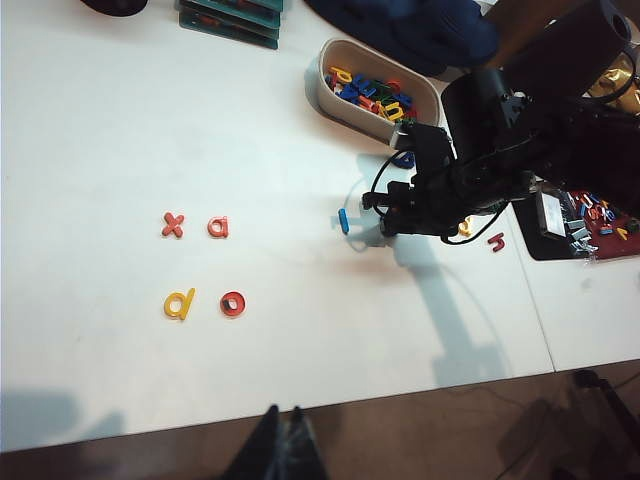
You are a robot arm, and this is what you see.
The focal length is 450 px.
The surface at (406,203) and the surface at (304,204) are 12.8 centimeters apart.
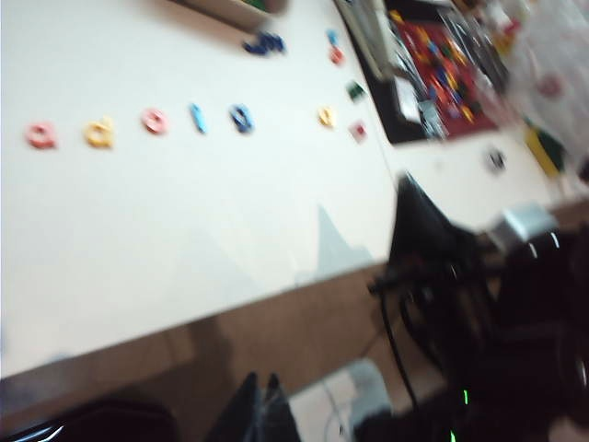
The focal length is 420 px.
The surface at (380,39) and the surface at (468,126) are 25.2 centimeters apart.
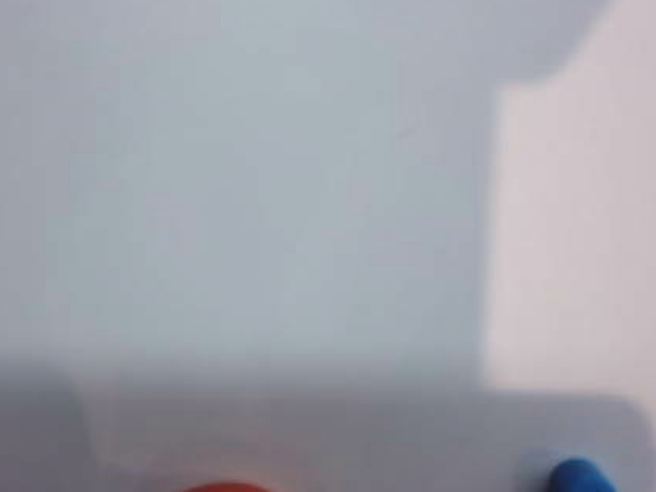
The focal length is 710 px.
The surface at (58,395) and the surface at (432,306) are 5.5 centimeters apart.
